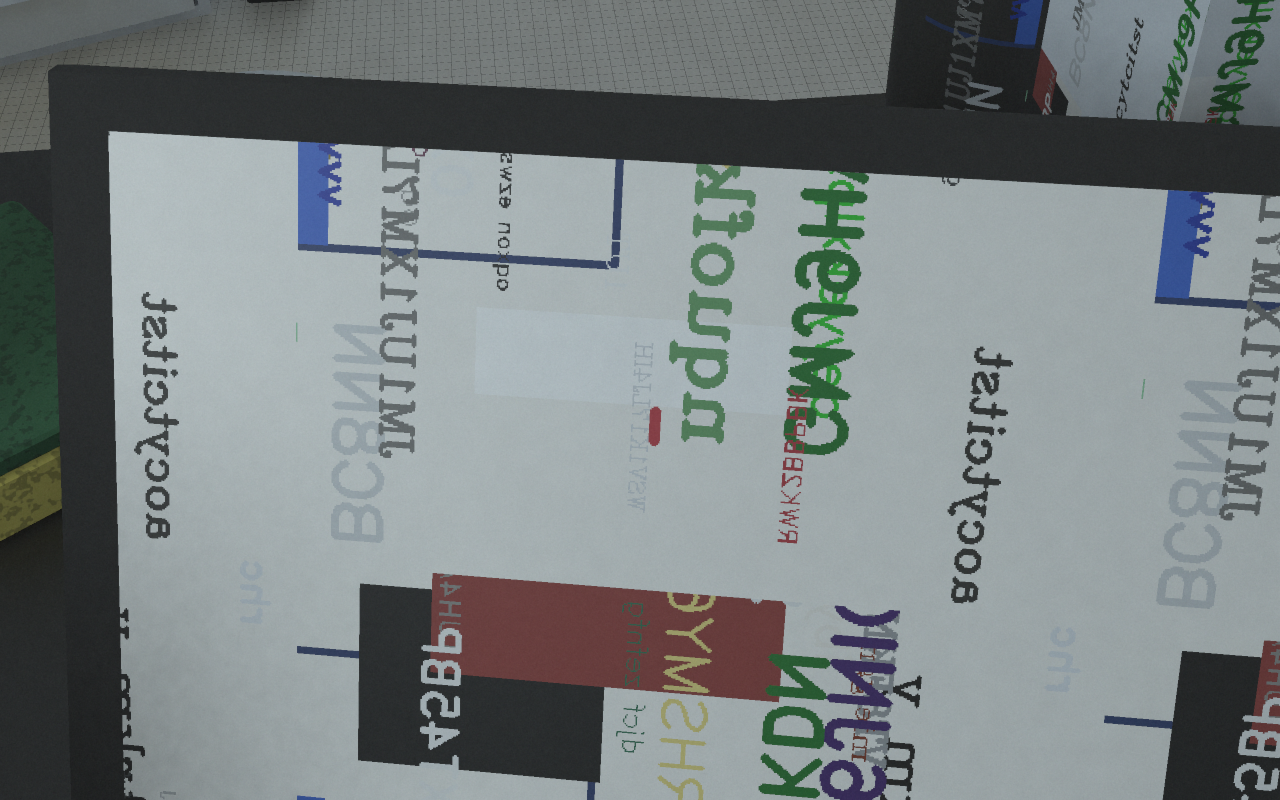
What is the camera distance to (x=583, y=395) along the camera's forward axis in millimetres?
221

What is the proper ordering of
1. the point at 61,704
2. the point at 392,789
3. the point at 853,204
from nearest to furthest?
the point at 853,204, the point at 392,789, the point at 61,704

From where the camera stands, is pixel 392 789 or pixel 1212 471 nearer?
pixel 1212 471

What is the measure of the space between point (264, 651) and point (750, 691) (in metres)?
0.074

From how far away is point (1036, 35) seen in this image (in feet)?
1.223

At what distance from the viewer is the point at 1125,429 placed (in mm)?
214

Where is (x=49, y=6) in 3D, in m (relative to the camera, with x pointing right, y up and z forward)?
(-0.728, 0.485, 1.899)

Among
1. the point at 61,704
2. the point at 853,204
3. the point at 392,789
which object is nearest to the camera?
the point at 853,204

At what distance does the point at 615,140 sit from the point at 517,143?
1.4 centimetres

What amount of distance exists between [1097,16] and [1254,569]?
0.426 ft

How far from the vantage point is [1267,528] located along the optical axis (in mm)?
215

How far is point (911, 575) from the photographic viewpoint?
0.728 ft

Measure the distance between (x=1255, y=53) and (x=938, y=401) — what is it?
9.8 cm

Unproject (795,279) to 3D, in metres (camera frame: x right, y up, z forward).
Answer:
(0.022, 0.017, 0.215)

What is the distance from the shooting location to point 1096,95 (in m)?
0.305

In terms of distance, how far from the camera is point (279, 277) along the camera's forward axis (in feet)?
0.730

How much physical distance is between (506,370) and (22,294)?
0.824ft

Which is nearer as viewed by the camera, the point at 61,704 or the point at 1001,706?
the point at 1001,706

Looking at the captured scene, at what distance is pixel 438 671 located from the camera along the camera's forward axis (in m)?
0.233

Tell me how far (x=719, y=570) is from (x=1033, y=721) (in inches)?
2.00

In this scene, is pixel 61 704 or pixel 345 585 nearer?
pixel 345 585

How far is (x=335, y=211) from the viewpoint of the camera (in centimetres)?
22.0

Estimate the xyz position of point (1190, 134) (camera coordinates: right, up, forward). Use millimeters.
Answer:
(74, 35, 206)
